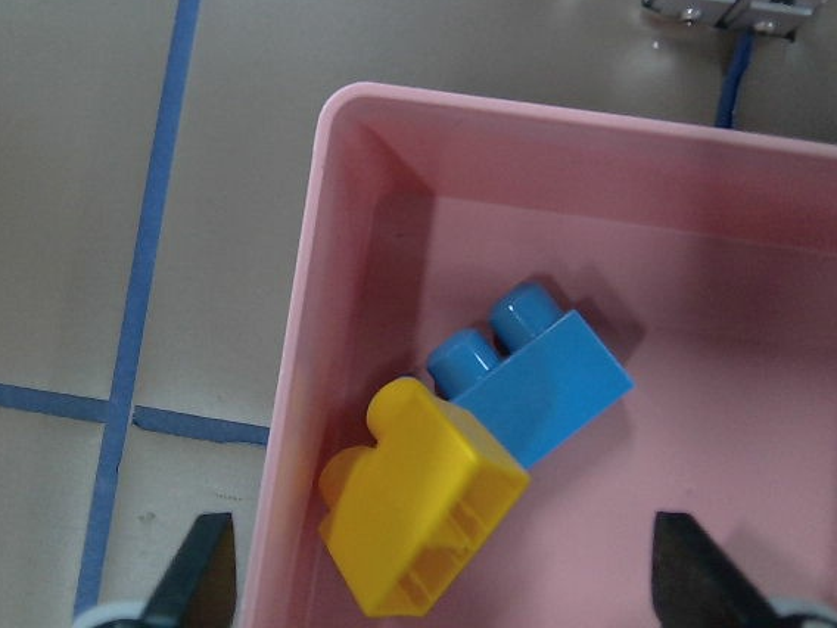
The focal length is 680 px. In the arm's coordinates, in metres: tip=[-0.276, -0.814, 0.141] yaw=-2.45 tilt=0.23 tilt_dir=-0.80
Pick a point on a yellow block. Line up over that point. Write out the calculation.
Yellow block: pixel (416, 501)
Where the gripper would land: (441, 481)
Error right in the image ≈ -0.009 m
Error up in the image ≈ -0.007 m
Image right, in the arm's axes = (cos(yaw), sin(yaw)) = (cos(-2.45), sin(-2.45)) = (-0.770, -0.638)
Image up, in the arm's axes = (-sin(yaw), cos(yaw)) = (0.638, -0.770)
Move = error right × image right + error up × image up = -0.009 × (-0.770, -0.638) + (-0.007) × (0.638, -0.770) = (0.002, 0.011) m
Target = tip + move = (-0.276, -0.814) + (0.002, 0.011) = (-0.274, -0.803) m
Length of the move = √(0.002² + 0.011²) = 0.011 m
Lined up before moving (within 0.02 m)? 0.011 < 0.02, so yes
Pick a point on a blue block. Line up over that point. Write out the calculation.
Blue block: pixel (534, 395)
Where the gripper would land: (441, 481)
Error right in the image ≈ 0.038 m
Error up in the image ≈ 0.023 m
Image right, in the arm's axes = (cos(yaw), sin(yaw)) = (cos(-2.45), sin(-2.45)) = (-0.770, -0.638)
Image up, in the arm's axes = (-sin(yaw), cos(yaw)) = (0.638, -0.770)
Move = error right × image right + error up × image up = 0.038 × (-0.770, -0.638) + 0.023 × (0.638, -0.770) = (-0.015, -0.042) m
Target = tip + move = (-0.276, -0.814) + (-0.015, -0.042) = (-0.291, -0.856) m
Length of the move = √((-0.015)² + (-0.042)²) = 0.045 m
Lined up before moving (within 0.02 m)? 0.045 ≥ 0.02, so no
